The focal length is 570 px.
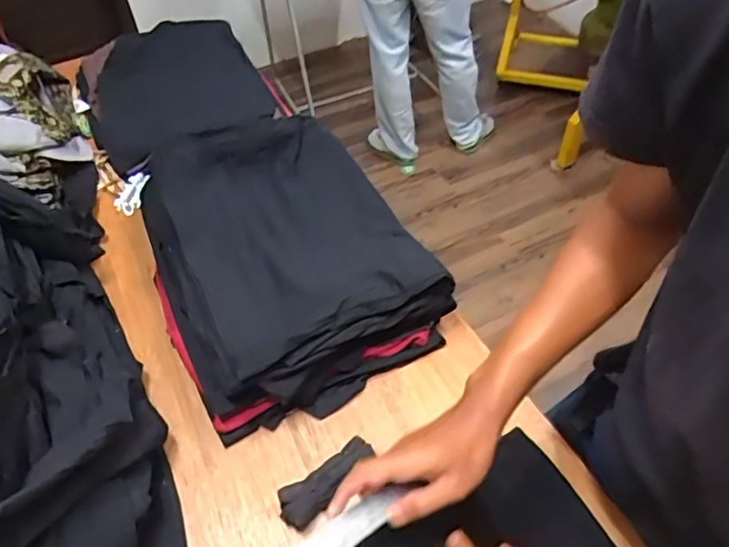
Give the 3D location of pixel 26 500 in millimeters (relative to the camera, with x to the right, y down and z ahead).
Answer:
(-295, 198, 493)

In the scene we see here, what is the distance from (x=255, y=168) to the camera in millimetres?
955

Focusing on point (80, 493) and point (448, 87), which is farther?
point (448, 87)

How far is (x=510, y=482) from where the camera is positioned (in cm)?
69.2

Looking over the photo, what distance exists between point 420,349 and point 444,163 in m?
1.721

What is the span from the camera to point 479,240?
2057 mm

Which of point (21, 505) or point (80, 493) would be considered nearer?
point (21, 505)

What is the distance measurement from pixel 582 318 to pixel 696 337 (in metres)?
0.161

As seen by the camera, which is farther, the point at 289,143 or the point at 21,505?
the point at 289,143

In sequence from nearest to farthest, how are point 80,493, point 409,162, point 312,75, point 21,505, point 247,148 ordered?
point 21,505 → point 80,493 → point 247,148 → point 409,162 → point 312,75

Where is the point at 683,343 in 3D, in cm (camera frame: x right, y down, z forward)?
(21.4, 4.7, 37.9)

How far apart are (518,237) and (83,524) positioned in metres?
1.771

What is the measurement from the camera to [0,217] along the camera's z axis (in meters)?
0.729

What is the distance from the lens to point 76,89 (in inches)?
49.97

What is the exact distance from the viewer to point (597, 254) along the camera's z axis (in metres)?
0.523

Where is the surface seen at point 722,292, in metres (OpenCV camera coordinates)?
(0.209, 0.011, 0.330)

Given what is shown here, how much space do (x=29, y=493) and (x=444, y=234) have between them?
1714mm

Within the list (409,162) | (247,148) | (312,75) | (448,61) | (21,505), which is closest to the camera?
(21,505)

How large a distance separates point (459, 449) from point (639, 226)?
0.260 m

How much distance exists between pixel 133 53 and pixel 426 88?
1746 millimetres

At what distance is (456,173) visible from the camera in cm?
234.4

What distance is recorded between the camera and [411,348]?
0.797m

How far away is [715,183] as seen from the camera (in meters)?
0.313
